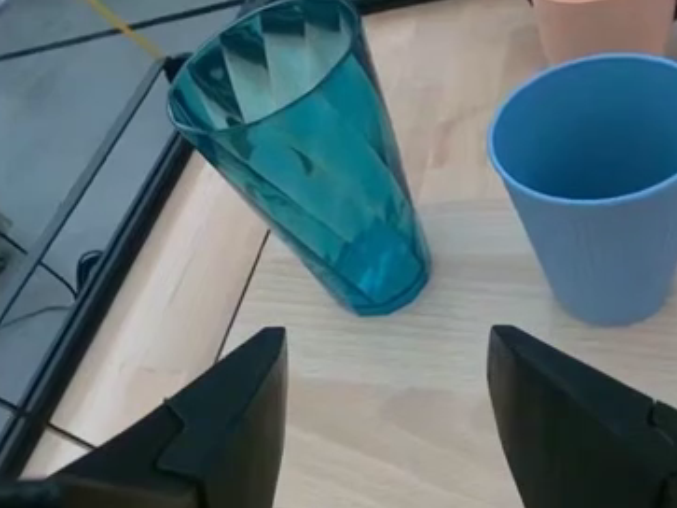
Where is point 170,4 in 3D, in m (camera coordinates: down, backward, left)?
(-1.312, -3.160, 0.885)

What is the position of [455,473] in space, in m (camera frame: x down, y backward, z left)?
(0.099, -0.274, -0.053)

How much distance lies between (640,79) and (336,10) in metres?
0.130

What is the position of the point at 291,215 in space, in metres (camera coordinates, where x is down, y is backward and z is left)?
(-0.017, -0.269, 0.021)

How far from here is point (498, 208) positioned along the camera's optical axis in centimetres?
35.9

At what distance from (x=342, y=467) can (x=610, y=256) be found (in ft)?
0.521

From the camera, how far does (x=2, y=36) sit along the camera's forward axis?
12.574 ft

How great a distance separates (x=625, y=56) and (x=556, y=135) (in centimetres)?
4.2

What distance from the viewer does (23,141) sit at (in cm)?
275.8

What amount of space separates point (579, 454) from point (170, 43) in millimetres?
3097

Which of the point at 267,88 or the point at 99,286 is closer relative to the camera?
the point at 267,88

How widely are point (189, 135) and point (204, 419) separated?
18.6 centimetres

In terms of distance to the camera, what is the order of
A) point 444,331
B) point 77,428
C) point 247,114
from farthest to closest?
1. point 77,428
2. point 444,331
3. point 247,114

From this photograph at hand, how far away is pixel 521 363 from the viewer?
0.294 ft

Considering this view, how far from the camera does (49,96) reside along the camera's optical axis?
2968 mm

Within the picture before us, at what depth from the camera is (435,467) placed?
27.8 centimetres

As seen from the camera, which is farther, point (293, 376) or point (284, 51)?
point (293, 376)

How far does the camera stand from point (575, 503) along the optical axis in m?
0.076

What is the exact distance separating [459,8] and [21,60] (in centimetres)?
355.1

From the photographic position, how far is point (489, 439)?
0.277 meters

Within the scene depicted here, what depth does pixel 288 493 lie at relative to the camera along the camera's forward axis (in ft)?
0.977

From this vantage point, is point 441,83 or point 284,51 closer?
point 284,51

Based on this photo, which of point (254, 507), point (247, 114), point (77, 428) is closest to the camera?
point (254, 507)
